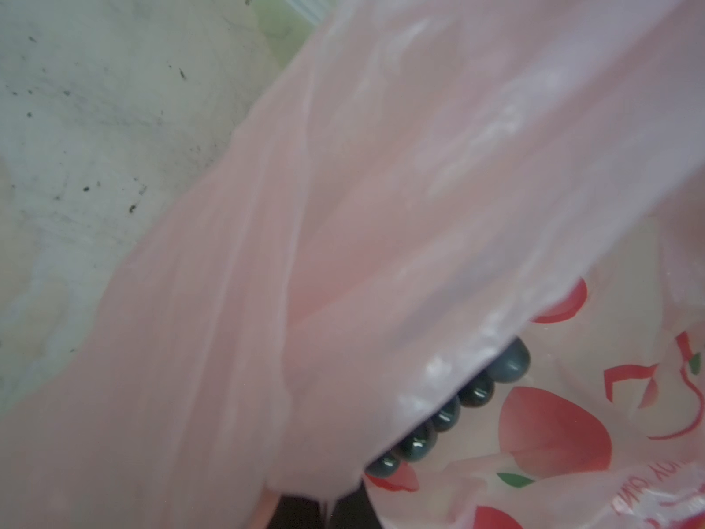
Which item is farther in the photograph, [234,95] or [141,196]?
[234,95]

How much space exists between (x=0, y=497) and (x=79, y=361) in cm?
3.8

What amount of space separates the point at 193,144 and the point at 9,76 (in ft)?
0.18

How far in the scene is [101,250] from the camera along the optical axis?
9.6 cm

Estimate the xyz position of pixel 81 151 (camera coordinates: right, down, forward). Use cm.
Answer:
(-9.5, -3.7, 9.4)

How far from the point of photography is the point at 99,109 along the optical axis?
0.10 metres

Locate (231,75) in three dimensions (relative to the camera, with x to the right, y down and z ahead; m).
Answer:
(-0.055, -0.079, 0.127)

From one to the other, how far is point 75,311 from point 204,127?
8.0cm

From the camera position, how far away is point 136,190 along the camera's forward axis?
103mm

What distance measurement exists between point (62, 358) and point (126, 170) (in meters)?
0.06

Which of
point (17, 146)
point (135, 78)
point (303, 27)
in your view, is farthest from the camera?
point (303, 27)

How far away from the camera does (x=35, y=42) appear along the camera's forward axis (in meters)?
0.09

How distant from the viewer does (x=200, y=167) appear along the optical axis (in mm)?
116

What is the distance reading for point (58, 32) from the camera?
9.3cm

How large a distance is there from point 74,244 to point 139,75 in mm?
65

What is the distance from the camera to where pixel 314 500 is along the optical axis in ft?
0.22

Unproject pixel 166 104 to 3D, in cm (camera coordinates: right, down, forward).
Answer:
(-7.5, -6.0, 11.1)

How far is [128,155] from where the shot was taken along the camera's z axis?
10.2cm

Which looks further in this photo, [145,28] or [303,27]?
[303,27]

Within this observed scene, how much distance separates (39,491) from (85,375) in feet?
0.11

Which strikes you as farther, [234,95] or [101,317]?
[234,95]

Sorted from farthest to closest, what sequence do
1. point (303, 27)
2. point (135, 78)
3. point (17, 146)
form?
point (303, 27), point (135, 78), point (17, 146)

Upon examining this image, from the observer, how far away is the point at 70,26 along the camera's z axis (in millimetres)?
94
